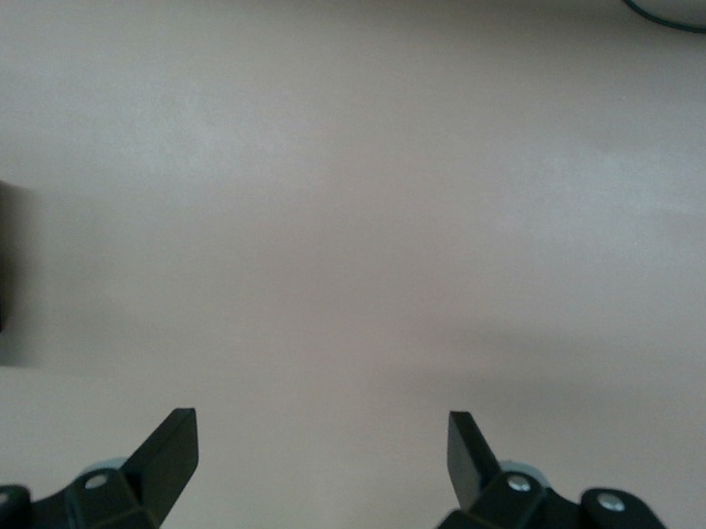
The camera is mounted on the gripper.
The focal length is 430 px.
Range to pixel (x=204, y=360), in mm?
596 millimetres
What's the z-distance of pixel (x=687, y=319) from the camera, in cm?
58.6 centimetres
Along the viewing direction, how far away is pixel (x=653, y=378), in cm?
59.6 centimetres
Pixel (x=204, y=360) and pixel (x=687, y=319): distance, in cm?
67.5 centimetres
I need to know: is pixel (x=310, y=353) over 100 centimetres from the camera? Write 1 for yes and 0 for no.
0
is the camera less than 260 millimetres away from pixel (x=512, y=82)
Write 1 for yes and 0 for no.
0
